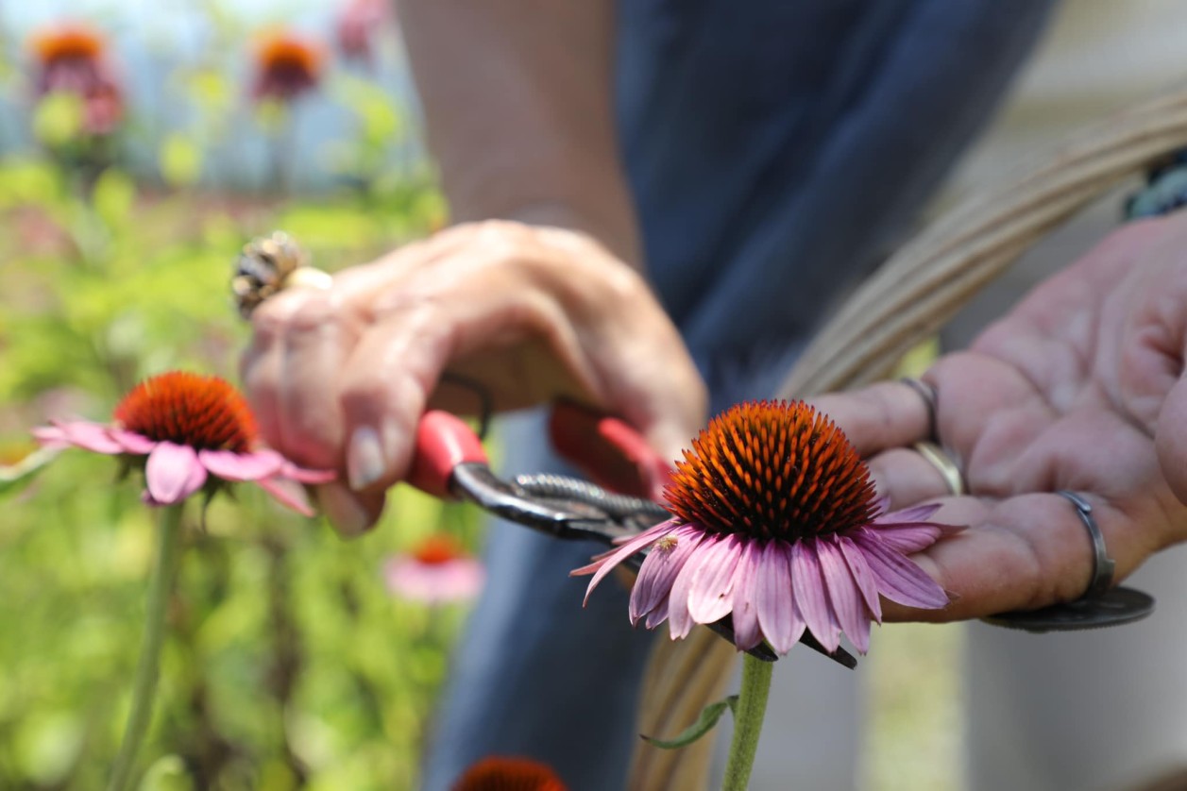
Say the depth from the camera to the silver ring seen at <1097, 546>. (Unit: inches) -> 13.7 inches.
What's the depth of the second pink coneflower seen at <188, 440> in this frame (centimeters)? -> 39.5 centimeters.
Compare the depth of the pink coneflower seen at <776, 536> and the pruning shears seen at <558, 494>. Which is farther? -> The pruning shears.
